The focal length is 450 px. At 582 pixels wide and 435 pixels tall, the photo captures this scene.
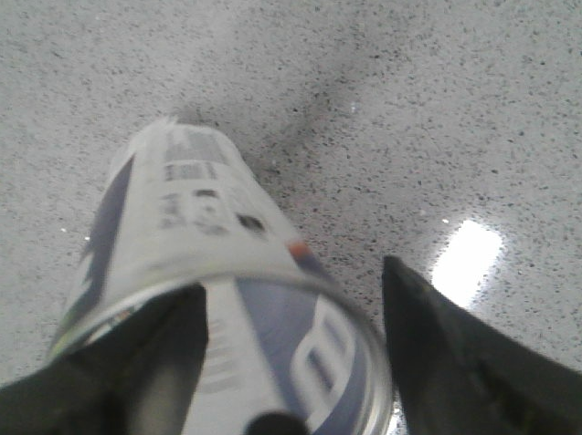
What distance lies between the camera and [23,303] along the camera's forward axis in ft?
1.058

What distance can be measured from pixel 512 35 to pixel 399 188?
11.0 centimetres

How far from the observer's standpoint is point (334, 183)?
28.0cm

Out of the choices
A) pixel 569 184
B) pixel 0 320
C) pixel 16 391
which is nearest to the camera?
pixel 16 391

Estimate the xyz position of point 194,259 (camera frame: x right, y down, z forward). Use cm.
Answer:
(-2.9, 1.2, 13.3)

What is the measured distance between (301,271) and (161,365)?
3.14 inches

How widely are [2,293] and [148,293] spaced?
270 millimetres

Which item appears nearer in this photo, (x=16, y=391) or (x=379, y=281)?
(x=16, y=391)

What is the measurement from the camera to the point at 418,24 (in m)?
0.271

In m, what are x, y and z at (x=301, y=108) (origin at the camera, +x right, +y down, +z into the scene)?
(0.007, -0.070, 0.284)

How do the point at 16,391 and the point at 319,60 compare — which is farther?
the point at 319,60

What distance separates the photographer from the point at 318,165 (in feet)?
0.925

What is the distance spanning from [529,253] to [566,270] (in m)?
0.021

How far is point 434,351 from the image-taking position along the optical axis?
0.088 metres

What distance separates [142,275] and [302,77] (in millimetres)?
196

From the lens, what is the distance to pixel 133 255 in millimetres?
140

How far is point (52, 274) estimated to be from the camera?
318 millimetres

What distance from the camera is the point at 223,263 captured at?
0.134m

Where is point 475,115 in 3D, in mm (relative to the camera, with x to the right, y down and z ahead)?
(109, -61, 265)

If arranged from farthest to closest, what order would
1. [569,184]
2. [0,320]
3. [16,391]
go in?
[0,320], [569,184], [16,391]

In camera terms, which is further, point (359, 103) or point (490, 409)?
point (359, 103)

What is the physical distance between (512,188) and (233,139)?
0.173m

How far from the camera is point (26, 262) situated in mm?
322
